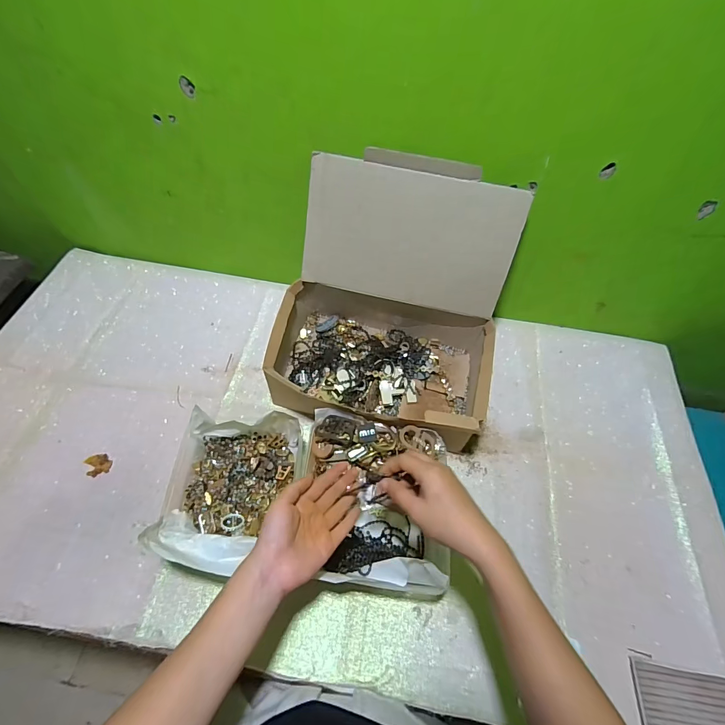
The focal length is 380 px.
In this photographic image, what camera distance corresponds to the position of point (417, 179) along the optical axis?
52.8 cm

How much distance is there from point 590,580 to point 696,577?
0.139 metres

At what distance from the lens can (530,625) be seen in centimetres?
30.5

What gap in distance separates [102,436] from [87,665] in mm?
830

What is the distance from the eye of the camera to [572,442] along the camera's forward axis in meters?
0.607

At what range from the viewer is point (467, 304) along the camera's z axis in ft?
1.945

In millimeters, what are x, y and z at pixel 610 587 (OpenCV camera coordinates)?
(328, 297, 499)

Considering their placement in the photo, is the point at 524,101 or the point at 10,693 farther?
the point at 10,693

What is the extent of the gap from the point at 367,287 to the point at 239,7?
0.366 m

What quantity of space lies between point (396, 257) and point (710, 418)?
756mm

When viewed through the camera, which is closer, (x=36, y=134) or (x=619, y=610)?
(x=619, y=610)

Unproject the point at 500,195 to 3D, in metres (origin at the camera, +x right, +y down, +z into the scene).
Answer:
(0.188, -0.226, 0.512)

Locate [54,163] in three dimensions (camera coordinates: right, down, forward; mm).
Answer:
(-497, -321, 608)

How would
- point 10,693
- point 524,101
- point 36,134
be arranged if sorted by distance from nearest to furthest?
point 524,101
point 36,134
point 10,693

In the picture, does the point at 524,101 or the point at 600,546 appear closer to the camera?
the point at 524,101

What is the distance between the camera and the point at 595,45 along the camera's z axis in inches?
15.72

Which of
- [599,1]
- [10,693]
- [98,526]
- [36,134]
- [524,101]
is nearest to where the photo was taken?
[599,1]

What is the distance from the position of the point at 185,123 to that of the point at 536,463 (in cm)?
72.2

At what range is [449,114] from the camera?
0.482m

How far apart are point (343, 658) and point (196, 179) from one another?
0.712 m

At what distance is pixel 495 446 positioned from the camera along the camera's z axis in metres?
0.599

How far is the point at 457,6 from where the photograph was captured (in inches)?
16.12

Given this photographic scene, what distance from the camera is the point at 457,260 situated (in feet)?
1.868
